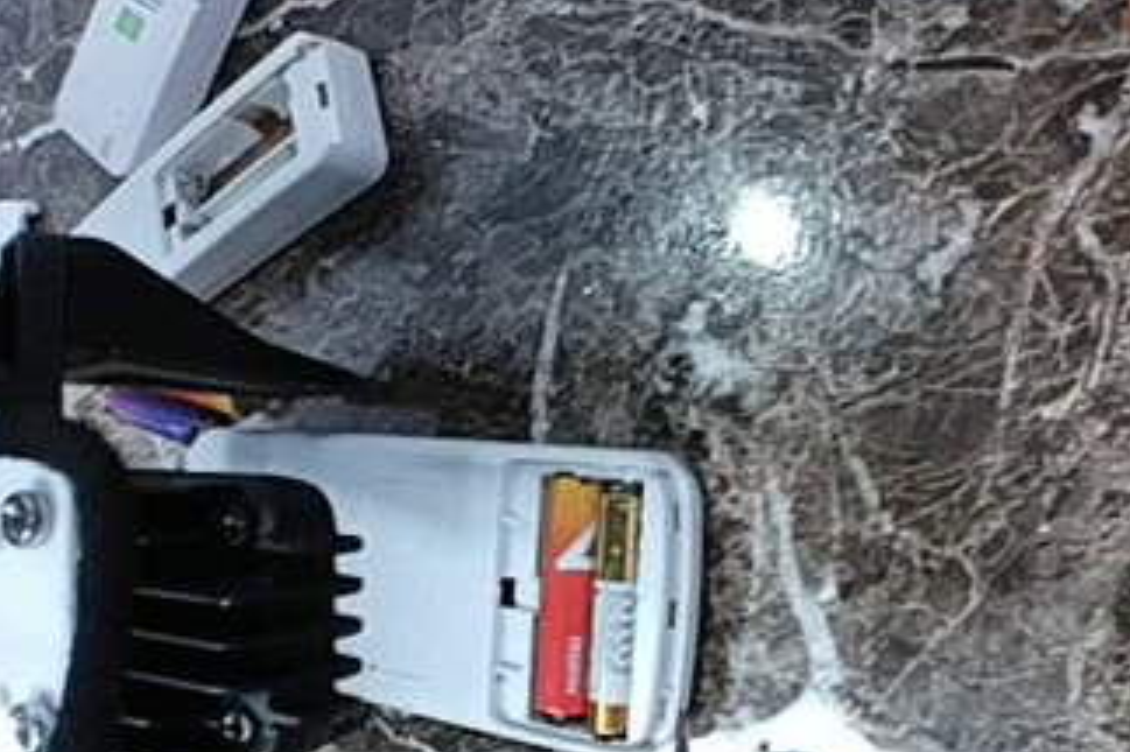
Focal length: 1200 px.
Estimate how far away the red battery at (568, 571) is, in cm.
21.6
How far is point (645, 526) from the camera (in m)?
0.206
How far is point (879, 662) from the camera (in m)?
0.195
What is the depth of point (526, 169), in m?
0.233
